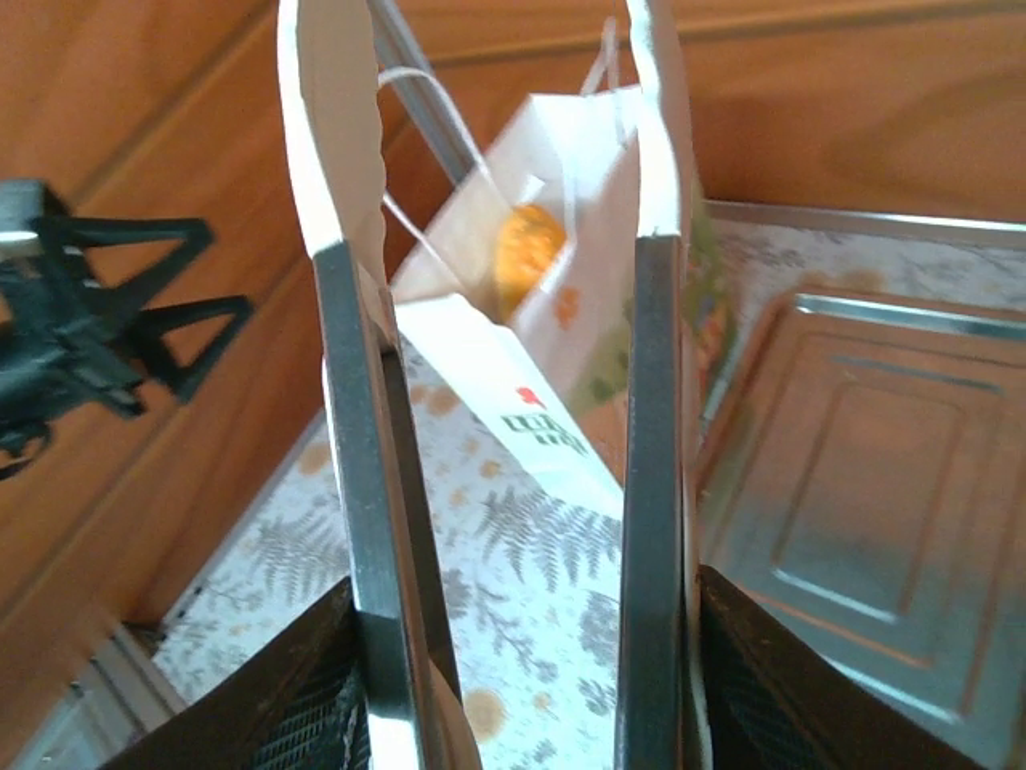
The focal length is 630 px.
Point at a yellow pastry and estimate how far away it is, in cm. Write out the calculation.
Location: (533, 236)
Opposite edges: (497, 290), (548, 213)
Apparent span = sqrt((548 - 497)^2 + (290 - 213)^2) = 92 px
Actual span ≈ 6.8 cm
Depth = focal length * actual span / apparent span = 630 * 6.8 / 92 = 46.6 cm
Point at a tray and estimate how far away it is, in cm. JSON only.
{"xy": [863, 464], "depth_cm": 47.9}
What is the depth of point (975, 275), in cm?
52.3
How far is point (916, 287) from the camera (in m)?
0.539
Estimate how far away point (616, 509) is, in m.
0.523
